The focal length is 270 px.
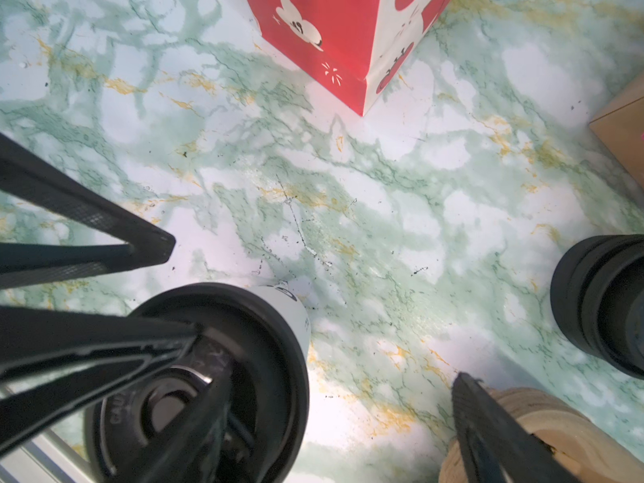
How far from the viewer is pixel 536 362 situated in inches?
8.02

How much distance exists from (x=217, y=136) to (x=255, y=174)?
0.045 m

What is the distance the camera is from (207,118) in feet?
0.762

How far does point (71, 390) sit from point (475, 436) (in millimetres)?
118

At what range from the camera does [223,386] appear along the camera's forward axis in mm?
91

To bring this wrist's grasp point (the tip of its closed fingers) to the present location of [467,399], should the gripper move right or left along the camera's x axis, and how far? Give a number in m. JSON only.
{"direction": "right", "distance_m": 0.040}

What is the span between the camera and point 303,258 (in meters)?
0.223

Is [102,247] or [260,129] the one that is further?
[260,129]

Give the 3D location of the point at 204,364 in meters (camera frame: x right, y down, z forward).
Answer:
(-0.042, 0.042, 0.103)

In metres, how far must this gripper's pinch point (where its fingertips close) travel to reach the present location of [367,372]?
0.135

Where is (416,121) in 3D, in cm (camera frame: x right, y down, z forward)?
(7.9, -9.3, 21.5)

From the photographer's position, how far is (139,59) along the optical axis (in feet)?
0.783

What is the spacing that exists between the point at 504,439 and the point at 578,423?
0.410 feet

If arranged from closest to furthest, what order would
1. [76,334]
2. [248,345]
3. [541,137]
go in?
1. [76,334]
2. [248,345]
3. [541,137]

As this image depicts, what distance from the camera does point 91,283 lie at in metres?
0.240

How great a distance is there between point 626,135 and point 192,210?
0.337 meters

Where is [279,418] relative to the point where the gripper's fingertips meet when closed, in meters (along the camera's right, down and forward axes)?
(-0.021, 0.014, 0.008)

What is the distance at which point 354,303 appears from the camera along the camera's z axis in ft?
0.716

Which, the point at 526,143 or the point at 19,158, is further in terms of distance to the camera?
the point at 526,143

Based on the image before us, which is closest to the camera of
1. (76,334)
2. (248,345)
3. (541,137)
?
(76,334)

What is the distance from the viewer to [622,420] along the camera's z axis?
19.7cm

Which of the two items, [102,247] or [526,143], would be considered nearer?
[102,247]

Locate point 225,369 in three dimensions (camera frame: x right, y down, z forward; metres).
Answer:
(-0.032, 0.040, 0.093)

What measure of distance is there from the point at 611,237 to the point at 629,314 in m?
0.063

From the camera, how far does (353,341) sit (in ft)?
0.715

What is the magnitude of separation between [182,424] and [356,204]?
17.7 centimetres

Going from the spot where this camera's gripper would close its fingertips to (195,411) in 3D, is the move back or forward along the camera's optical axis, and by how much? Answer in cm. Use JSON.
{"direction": "back", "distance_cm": 1.9}
